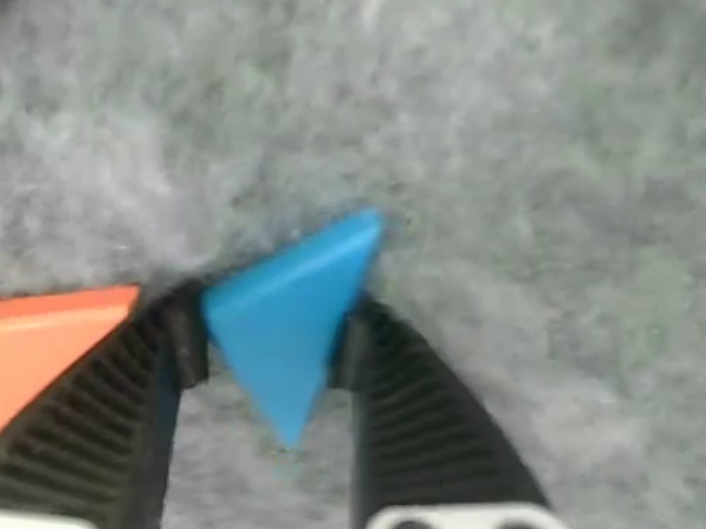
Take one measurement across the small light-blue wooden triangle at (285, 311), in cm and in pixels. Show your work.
Actual size: about 2.3 cm
Opposite edges: (216, 285), (339, 331)
Size in the image = sqrt((339 - 216)^2 + (331 - 285)^2) = 131 px
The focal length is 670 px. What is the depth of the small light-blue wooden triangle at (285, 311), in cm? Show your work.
Distance from the camera = focal length * actual size / size in the image = 670 * 2.3 / 131 = 11.8 cm
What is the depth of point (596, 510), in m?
0.149
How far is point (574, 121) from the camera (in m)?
0.113
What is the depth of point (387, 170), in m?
0.114
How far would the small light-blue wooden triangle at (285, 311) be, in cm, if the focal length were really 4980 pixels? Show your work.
Distance from the camera = focal length * actual size / size in the image = 4980 * 2.3 / 131 = 87.4 cm
